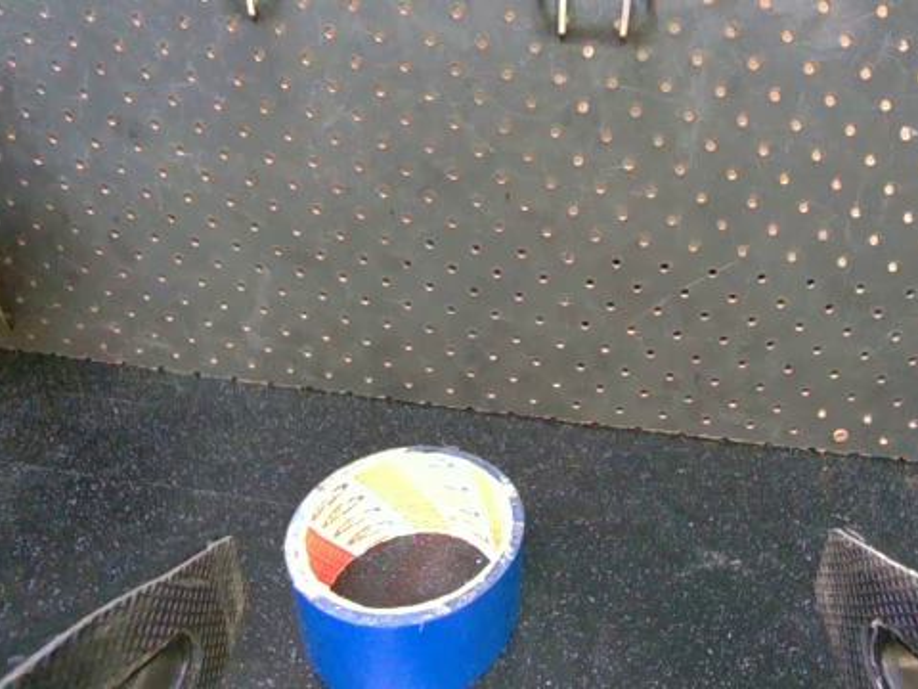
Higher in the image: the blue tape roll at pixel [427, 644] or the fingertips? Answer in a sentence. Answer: The fingertips are higher in the image.
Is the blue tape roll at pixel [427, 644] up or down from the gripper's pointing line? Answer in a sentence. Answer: Shift down.
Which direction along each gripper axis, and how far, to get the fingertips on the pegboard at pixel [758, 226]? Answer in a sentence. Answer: You'd move 4.3 inches right, 0.8 inches down and 9.3 inches forward.
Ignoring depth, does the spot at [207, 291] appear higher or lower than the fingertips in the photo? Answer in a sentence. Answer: In the photo, the spot at [207, 291] appears higher than the fingertips.
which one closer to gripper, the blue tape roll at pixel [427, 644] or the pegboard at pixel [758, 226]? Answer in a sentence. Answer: The blue tape roll is nearer.
